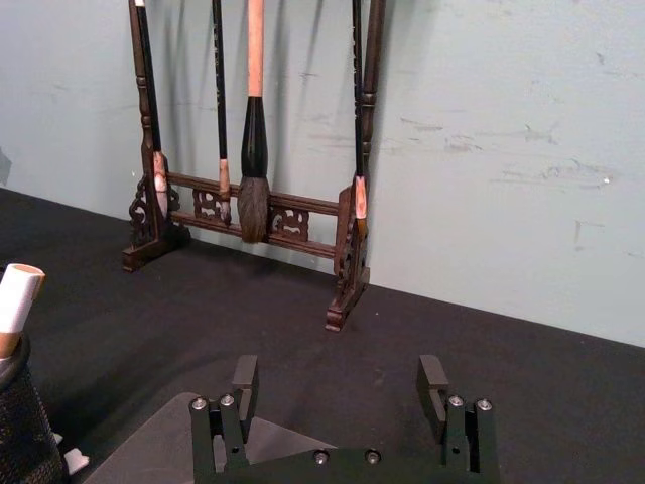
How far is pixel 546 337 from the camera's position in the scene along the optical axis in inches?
14.24

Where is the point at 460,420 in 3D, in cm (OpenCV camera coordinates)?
(4.6, 5.9, 13.0)

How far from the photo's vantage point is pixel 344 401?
290 millimetres

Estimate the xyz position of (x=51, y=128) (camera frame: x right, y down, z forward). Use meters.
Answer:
(-0.415, -0.176, 0.608)

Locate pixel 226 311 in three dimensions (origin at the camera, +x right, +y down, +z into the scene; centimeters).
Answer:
(-9.3, 6.8, 39.2)

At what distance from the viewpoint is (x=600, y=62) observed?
0.970ft

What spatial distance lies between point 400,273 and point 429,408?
292mm

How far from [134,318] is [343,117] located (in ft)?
0.923

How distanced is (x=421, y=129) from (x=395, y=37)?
0.084 meters

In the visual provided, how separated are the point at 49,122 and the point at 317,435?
0.622 m

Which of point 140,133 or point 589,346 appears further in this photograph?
point 140,133

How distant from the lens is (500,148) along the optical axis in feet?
1.135

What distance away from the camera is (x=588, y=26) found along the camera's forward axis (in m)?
0.291

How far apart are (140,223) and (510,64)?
406 mm

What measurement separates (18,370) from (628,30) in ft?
1.402

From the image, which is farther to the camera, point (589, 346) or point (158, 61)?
point (158, 61)

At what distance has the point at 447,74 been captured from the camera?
34.4 cm

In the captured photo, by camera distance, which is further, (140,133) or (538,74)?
(140,133)

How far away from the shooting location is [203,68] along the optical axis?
17.79 inches

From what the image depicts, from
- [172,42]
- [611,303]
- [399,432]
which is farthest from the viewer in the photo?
[172,42]

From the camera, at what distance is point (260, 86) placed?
0.347 m

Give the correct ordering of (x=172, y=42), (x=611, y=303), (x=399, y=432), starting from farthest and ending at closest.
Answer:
(x=172, y=42), (x=611, y=303), (x=399, y=432)

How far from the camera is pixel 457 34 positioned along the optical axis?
0.330m
